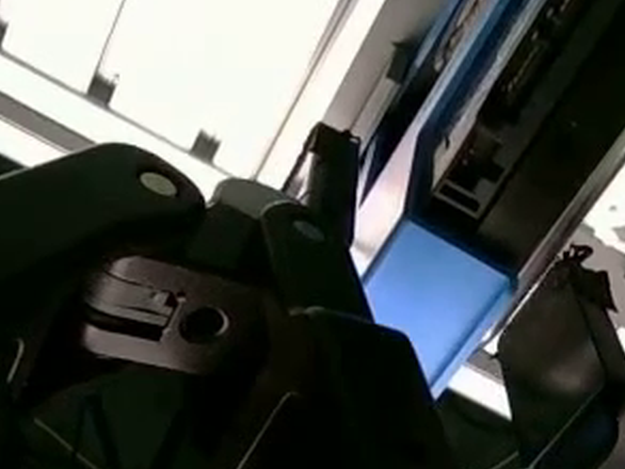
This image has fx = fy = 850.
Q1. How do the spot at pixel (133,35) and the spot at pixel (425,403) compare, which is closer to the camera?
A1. spot at pixel (425,403)

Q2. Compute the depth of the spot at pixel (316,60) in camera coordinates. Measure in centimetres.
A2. 27.8

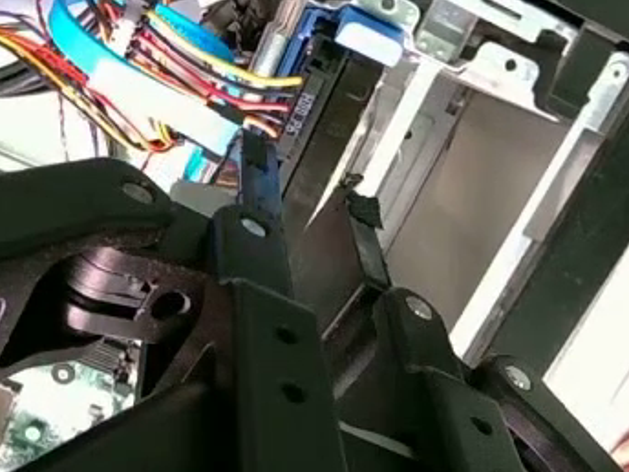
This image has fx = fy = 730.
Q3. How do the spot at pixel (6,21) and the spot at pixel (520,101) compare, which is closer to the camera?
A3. spot at pixel (520,101)

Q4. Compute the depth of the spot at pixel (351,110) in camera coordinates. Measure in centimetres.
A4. 19.8

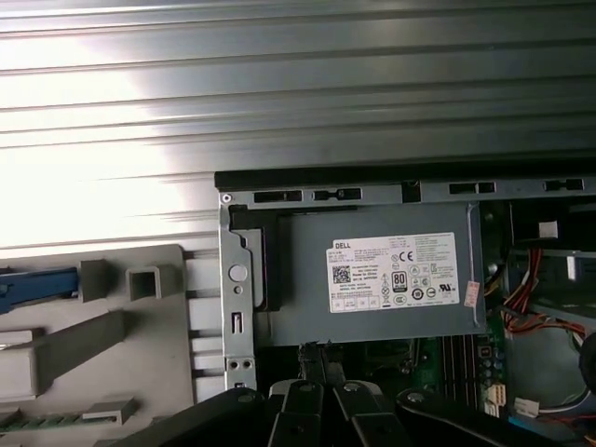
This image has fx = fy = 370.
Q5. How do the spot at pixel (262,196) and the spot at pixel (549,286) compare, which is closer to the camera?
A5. spot at pixel (262,196)

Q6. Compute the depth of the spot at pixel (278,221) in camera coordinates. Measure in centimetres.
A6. 21.3

